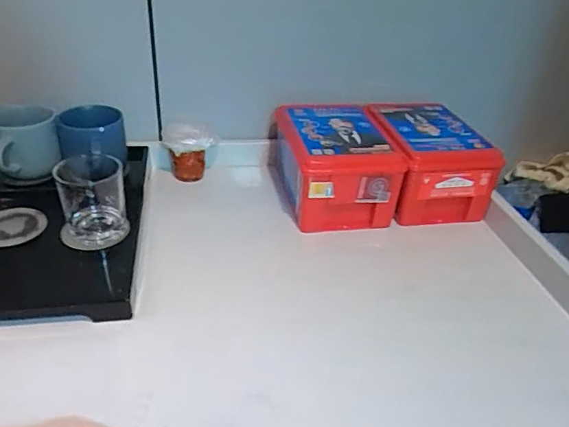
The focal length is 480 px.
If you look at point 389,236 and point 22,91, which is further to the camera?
point 22,91

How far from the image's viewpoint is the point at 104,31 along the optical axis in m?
0.776

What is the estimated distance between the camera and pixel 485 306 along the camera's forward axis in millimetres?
552

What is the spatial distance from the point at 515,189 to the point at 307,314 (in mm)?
624

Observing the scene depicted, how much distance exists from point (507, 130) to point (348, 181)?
503mm

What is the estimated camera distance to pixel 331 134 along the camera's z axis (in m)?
0.677

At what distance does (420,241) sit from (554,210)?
0.377 m

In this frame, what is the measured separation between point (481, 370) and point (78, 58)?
0.769m

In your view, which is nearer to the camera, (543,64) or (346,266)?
(346,266)

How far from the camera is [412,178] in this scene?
642 mm

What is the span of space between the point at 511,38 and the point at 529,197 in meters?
0.323

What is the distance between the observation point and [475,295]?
1.860ft

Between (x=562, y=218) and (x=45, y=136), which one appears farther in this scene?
(x=562, y=218)

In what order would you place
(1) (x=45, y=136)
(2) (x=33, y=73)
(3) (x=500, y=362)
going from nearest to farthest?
(3) (x=500, y=362)
(1) (x=45, y=136)
(2) (x=33, y=73)

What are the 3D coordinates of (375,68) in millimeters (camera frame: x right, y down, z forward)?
(153, -244, 819)

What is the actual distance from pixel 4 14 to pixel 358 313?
2.473ft

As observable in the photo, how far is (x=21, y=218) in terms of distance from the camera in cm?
58.9

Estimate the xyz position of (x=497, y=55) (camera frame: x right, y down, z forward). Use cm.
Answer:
(34.1, -25.3, 77.4)

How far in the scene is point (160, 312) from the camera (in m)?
0.505

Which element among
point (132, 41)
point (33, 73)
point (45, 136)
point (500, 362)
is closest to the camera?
point (500, 362)

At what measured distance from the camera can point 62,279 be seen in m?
0.658

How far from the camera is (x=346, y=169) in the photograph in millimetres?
609

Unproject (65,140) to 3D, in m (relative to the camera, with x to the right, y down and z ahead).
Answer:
(-0.280, -0.094, 0.620)
